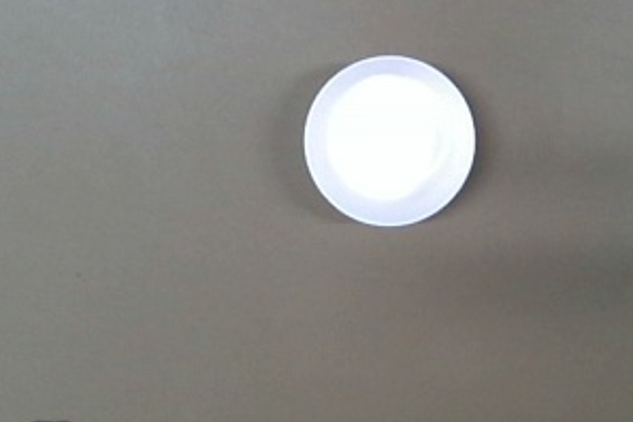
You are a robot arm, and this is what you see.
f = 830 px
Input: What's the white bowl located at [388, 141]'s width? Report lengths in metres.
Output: 0.125
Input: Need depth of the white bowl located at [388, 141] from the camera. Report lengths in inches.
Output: 24.3
